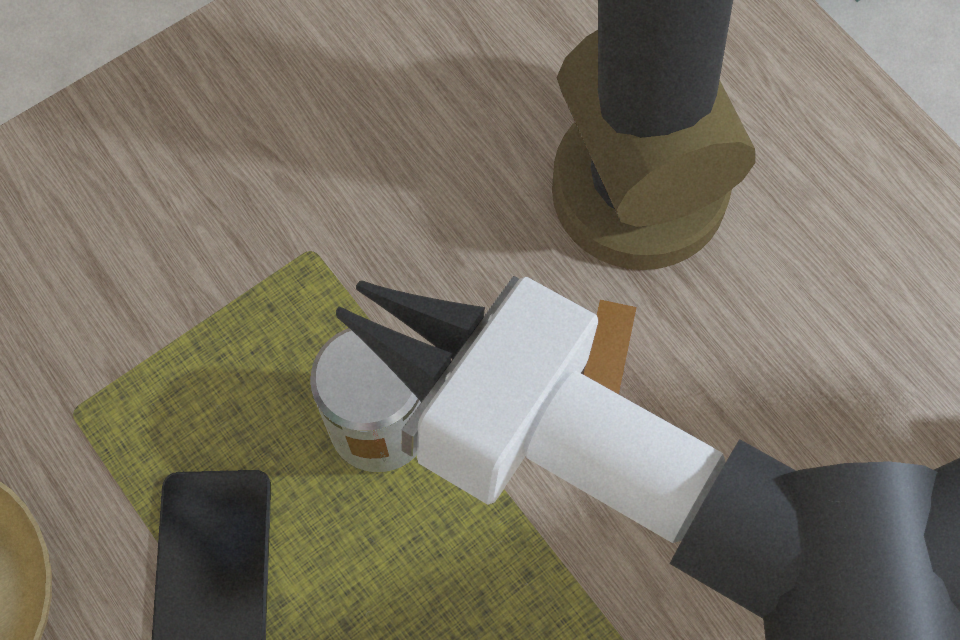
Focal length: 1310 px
Prompt: Please determine whether the point at (858, 535) is closer to the camera than the can near (361, 403). Write 1 for yes and 0 for no.
Response: 1

Prompt: The point at (533, 588) — depth?
Response: approx. 91.7 cm

Prompt: The block near (610, 344) is how far from the can near (361, 403)?
Response: approx. 19.6 cm

Prompt: So how far away from us is the block near (610, 344) in this picture?
Response: approx. 94.2 cm

Prompt: Range to the point at (194, 36)?
Response: approx. 109.0 cm

Prompt: What's the length of the vector from the point at (194, 36) to the point at (708, 186)?
Response: approx. 45.4 cm

